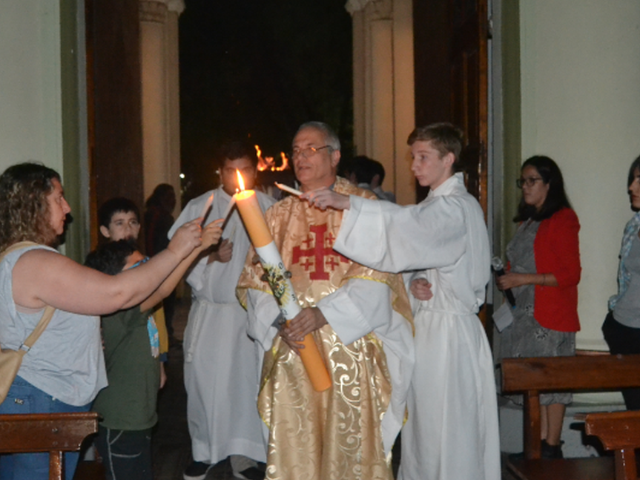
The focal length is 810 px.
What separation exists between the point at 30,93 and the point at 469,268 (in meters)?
2.68

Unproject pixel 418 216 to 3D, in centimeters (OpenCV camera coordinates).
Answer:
(41, -10, 339)

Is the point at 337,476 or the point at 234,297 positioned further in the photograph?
the point at 234,297

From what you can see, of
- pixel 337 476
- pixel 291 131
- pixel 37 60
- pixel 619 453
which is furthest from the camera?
pixel 291 131

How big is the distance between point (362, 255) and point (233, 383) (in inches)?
74.1

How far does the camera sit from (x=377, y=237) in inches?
130

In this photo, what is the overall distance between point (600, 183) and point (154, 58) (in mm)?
8461

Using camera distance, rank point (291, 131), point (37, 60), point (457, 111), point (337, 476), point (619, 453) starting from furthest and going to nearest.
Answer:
point (291, 131) > point (457, 111) > point (37, 60) > point (337, 476) > point (619, 453)

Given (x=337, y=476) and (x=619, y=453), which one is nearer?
(x=619, y=453)

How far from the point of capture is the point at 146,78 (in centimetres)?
1168

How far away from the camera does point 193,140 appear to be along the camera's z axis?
22.8m

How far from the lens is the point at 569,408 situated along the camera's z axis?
15.6ft

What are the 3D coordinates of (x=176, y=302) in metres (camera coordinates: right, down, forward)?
(-2.19, 0.95, 12.38)

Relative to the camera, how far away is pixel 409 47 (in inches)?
469

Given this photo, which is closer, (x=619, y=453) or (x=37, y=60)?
(x=619, y=453)

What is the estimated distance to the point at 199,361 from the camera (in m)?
4.88

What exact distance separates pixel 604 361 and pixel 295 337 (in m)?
1.40

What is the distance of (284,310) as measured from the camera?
10.0ft

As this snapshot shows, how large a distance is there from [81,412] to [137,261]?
0.61 m

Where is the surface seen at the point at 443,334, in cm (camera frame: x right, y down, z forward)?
(55, 42, 359)

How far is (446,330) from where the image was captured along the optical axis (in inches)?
141

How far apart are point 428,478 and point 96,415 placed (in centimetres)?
160

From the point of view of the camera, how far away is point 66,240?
4.72 meters
